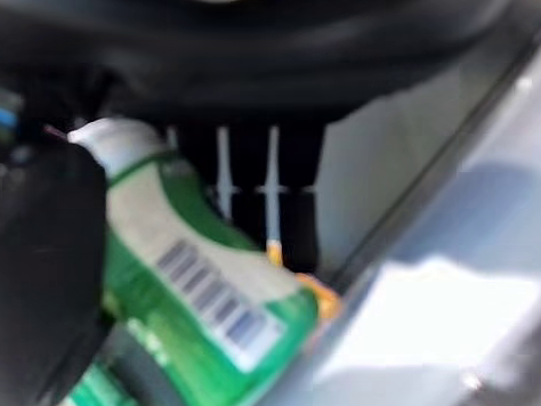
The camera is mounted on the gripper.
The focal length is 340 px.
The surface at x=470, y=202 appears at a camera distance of 0.074 m.
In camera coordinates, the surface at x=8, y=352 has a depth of 0.060 m.
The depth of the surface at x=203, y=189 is 0.087 m.
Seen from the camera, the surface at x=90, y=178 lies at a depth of 0.063 m.
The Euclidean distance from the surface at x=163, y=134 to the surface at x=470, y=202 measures 0.075 m.
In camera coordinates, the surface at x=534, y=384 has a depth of 0.074 m.
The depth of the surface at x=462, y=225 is 0.074 m.
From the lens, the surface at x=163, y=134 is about 0.093 m away.
